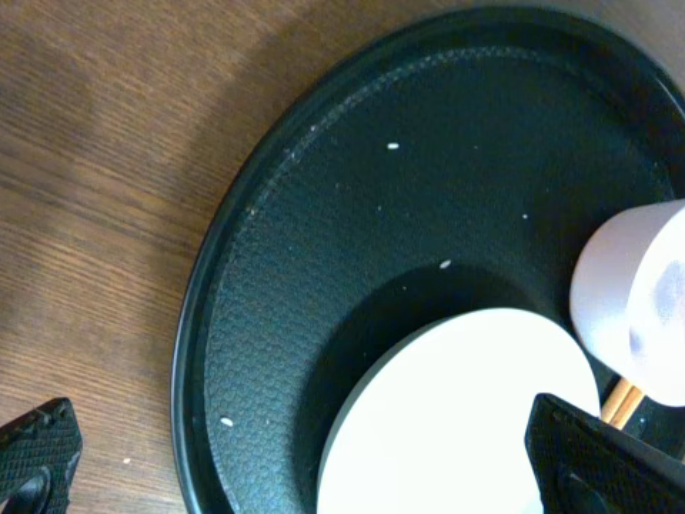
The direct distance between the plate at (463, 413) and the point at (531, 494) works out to 8.8 cm.
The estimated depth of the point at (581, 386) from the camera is 28.3 cm.
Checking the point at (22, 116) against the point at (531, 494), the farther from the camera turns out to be the point at (531, 494).
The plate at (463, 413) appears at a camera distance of 27.2 cm.
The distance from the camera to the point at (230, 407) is 21.8 cm.
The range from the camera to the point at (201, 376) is 21.0 cm.
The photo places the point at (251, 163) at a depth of 19.1 cm.
